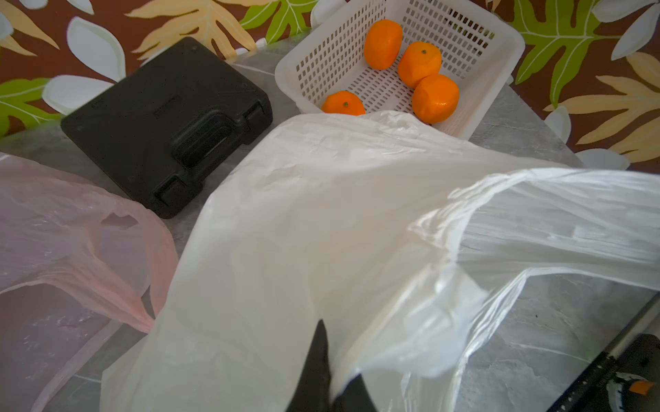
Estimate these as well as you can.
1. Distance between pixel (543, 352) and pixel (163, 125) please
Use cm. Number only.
60.9
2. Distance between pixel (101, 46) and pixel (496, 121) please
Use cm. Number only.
70.2
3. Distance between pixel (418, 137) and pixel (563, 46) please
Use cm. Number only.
52.8
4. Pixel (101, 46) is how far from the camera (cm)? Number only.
36.7
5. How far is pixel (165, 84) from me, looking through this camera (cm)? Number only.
34.8
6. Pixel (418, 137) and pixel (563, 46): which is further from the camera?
pixel (563, 46)
